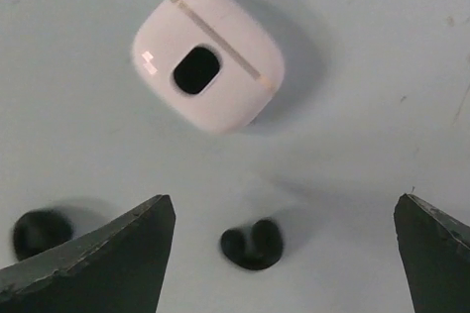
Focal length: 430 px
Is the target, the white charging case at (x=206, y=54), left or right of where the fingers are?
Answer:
left
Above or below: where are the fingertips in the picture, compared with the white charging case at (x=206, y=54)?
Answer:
The fingertips appear below the white charging case at (x=206, y=54) in the picture.
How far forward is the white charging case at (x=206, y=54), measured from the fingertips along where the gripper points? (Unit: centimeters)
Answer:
4.3 centimeters or so.
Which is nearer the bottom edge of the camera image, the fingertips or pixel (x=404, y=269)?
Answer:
Pixel (x=404, y=269) is closer to the bottom edge than the fingertips.
